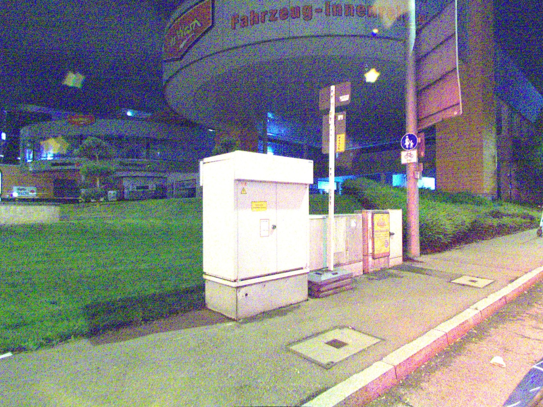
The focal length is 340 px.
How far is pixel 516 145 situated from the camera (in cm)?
3474

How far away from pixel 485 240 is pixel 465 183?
49.2 ft

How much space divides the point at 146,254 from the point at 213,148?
8153mm

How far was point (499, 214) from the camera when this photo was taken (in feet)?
61.2

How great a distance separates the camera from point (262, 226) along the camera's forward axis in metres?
4.15

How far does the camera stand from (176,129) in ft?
168

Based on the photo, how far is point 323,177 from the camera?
57.8 m

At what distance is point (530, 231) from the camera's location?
1525 centimetres

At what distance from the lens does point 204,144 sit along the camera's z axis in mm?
54410

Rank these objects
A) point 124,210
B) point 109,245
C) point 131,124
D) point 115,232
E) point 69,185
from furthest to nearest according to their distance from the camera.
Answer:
1. point 69,185
2. point 131,124
3. point 124,210
4. point 115,232
5. point 109,245

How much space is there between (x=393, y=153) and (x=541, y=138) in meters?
16.8

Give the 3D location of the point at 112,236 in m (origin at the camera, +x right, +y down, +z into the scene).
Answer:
(-3.06, 0.62, 6.52)

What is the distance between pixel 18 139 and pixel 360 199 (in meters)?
59.5

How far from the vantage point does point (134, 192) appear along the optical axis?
65.8m

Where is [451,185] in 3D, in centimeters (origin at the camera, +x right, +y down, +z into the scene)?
(1358, -133, 2535)

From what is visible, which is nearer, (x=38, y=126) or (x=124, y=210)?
(x=124, y=210)

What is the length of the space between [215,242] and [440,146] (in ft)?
85.8

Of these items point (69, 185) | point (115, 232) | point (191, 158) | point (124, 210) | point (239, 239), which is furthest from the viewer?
point (69, 185)

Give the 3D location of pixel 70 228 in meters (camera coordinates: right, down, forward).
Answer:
(-3.86, 0.46, 6.49)

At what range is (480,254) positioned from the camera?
845 centimetres

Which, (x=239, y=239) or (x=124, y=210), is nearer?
(x=239, y=239)

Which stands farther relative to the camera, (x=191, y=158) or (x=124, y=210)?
(x=191, y=158)

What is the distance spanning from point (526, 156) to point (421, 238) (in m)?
28.9
